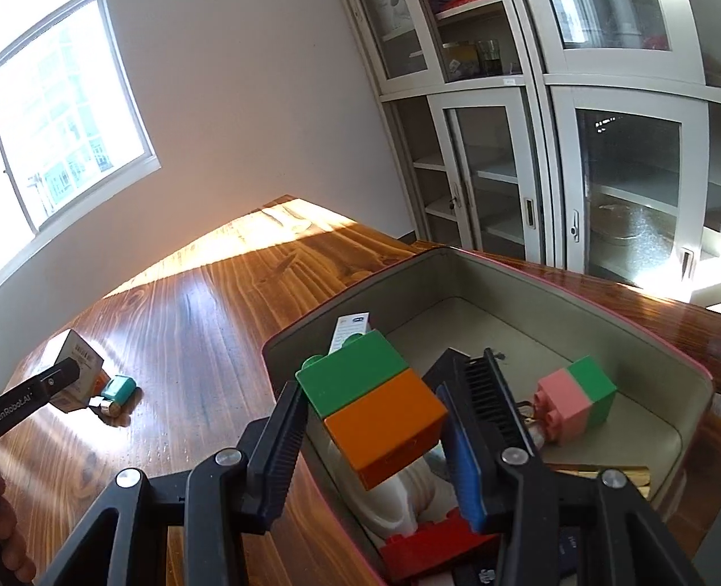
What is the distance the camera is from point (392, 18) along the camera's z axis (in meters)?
1.128

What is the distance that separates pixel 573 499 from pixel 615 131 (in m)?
0.914

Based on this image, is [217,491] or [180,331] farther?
[180,331]

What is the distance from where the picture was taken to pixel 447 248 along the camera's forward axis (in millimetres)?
284

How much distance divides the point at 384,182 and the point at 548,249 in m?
0.837

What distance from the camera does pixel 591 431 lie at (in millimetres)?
166

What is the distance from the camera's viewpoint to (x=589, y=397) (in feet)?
0.506

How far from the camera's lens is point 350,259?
0.453 metres

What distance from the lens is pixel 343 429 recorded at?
92 mm

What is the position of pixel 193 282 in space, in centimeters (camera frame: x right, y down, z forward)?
(-29.5, -2.0, 57.3)

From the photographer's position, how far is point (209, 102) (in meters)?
1.130

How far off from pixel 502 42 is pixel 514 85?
31.8cm

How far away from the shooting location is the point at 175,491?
0.066m

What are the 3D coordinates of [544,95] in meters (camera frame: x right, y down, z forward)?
(0.470, -0.514, 0.714)

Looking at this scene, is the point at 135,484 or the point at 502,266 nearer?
the point at 135,484

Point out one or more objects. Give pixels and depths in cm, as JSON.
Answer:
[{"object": "open pink tin", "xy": [491, 276], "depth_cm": 26.0}, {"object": "pink-and-green block", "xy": [576, 396], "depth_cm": 15.9}, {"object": "red block", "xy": [434, 544], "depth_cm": 12.2}, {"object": "black comb", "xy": [491, 396], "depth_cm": 17.0}, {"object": "green-and-orange block", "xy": [377, 404], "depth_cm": 9.6}]

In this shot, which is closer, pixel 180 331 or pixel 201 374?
pixel 201 374

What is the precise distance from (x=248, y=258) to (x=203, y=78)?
1.016 m
